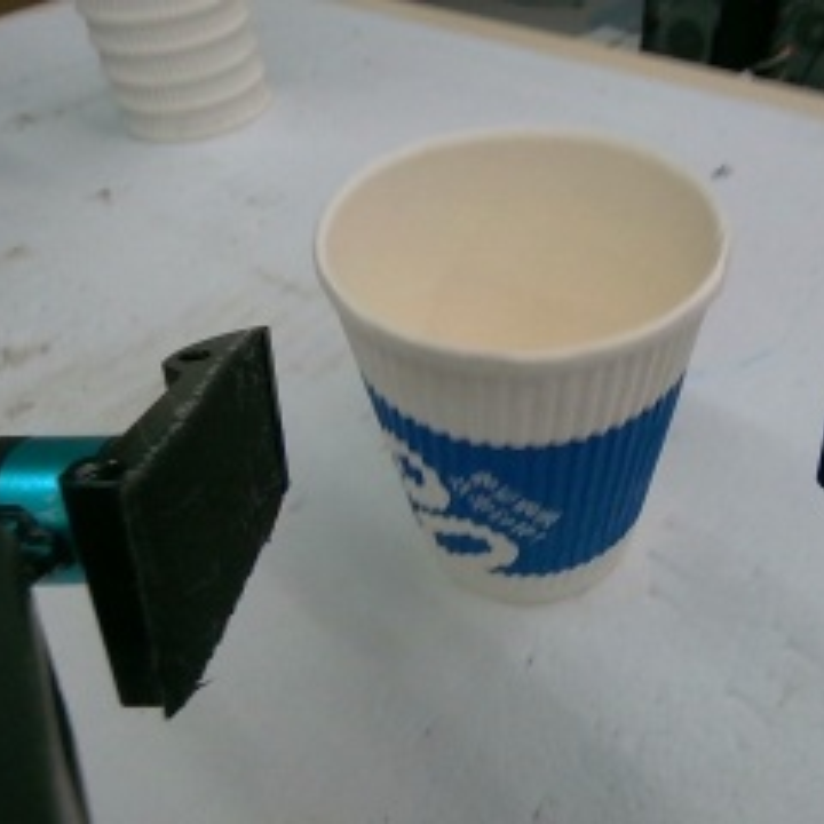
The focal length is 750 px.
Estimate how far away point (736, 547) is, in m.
0.193
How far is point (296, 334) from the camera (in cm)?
26.5
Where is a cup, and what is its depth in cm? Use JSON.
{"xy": [176, 49], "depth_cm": 35.1}
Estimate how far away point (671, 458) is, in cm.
21.6
